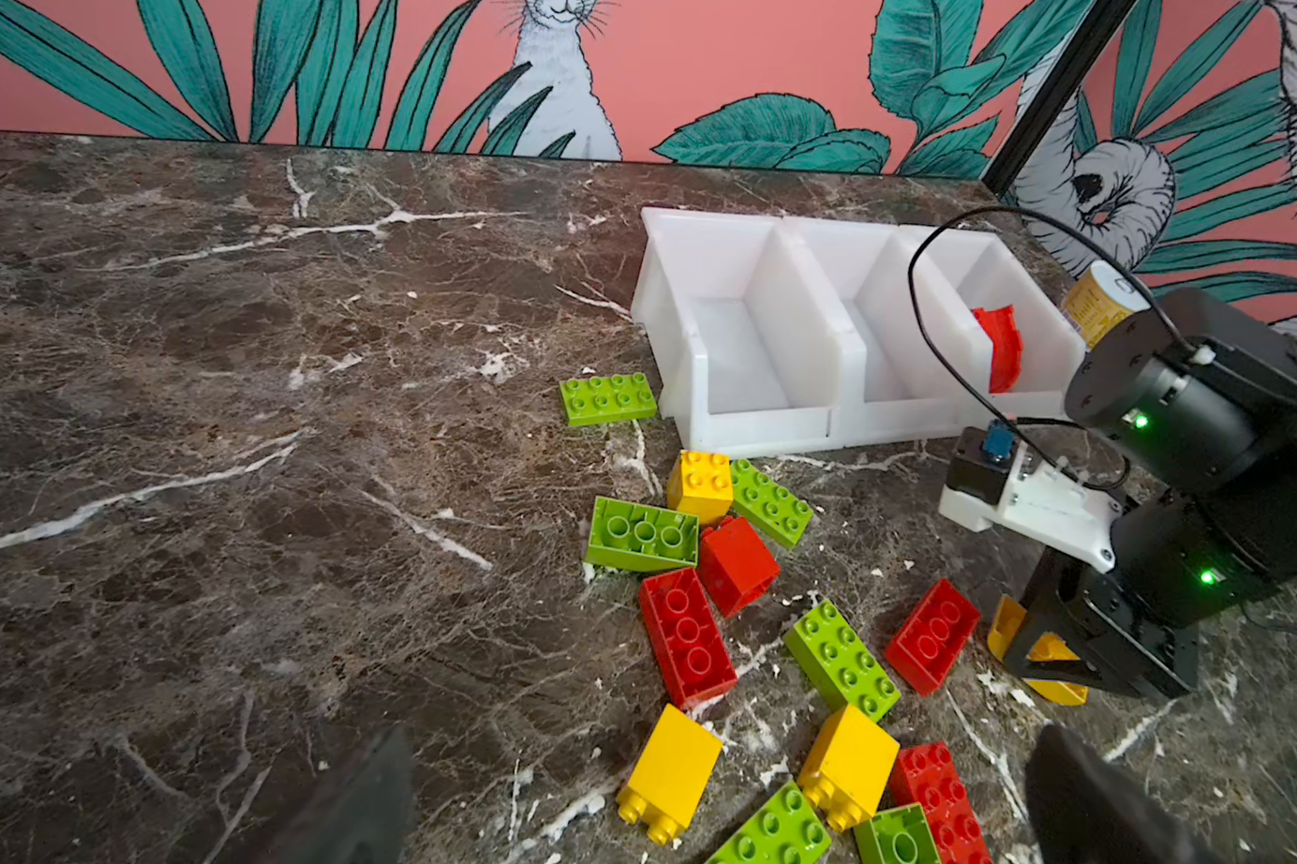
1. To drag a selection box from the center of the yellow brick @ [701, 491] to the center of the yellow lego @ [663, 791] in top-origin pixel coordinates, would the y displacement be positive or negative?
positive
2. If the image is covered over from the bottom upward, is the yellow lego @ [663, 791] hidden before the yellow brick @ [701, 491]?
yes
